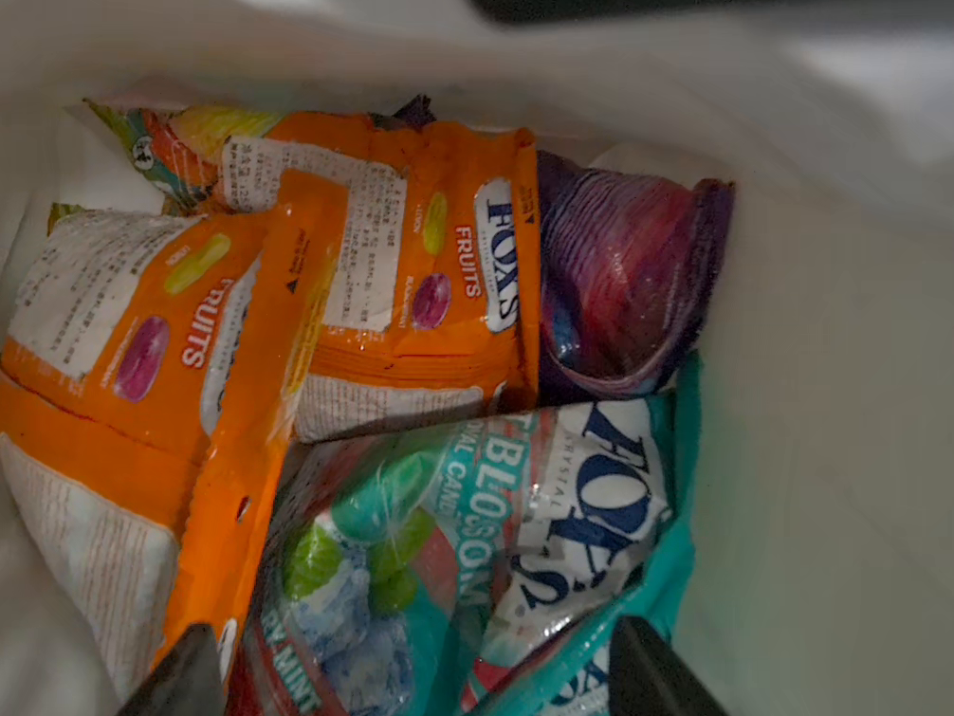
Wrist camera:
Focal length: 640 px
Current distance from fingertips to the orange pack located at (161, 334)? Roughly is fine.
About 9cm.
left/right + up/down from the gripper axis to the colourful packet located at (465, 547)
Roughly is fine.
Right 1cm; down 3cm.
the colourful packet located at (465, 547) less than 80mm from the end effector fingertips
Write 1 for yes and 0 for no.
1
